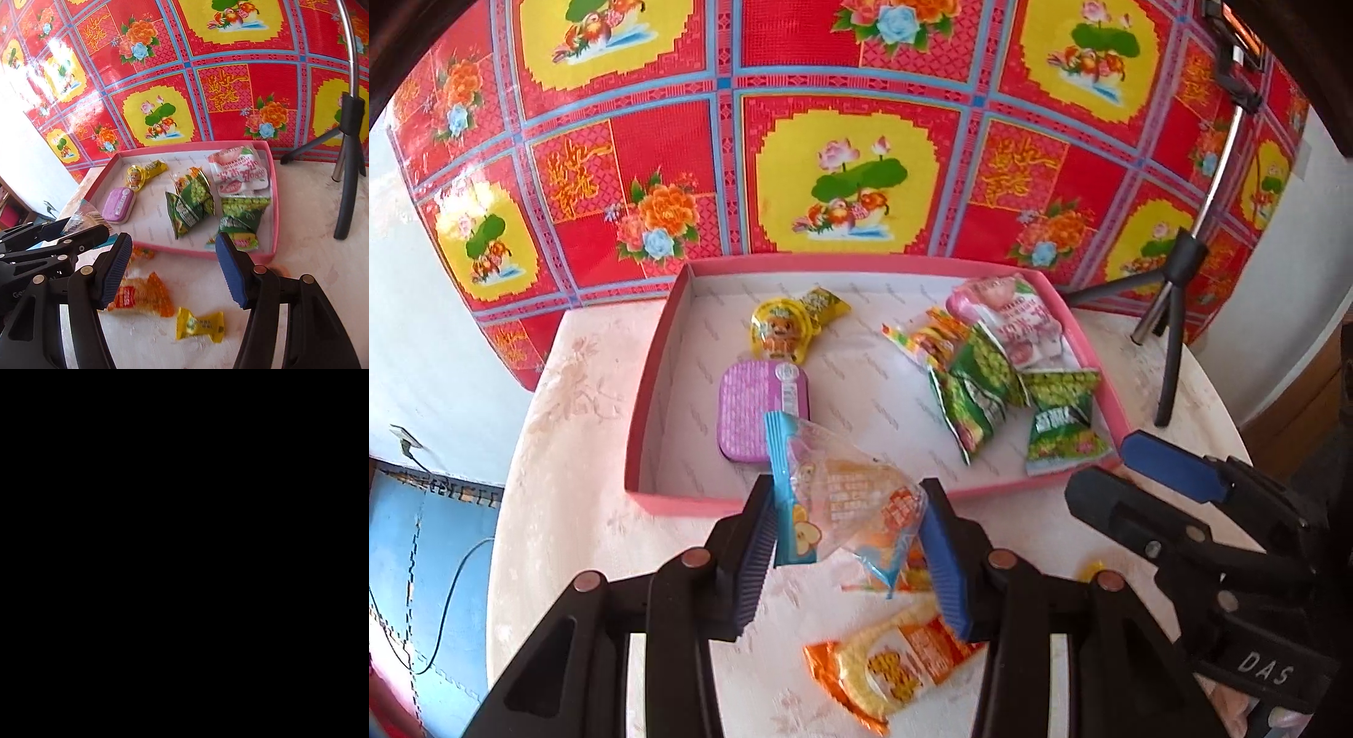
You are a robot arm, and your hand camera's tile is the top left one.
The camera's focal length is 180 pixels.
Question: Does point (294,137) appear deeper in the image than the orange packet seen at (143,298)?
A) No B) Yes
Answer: B

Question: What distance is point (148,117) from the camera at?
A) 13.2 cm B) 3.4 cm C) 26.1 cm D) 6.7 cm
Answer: C

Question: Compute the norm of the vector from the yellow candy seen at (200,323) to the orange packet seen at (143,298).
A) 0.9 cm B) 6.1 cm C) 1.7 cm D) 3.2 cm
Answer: B

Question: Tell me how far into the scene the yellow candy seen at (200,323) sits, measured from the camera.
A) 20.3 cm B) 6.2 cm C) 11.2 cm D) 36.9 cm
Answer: C

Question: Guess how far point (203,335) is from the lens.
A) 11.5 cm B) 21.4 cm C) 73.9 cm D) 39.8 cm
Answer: A

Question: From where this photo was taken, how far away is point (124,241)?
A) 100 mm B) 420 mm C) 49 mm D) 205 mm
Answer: A

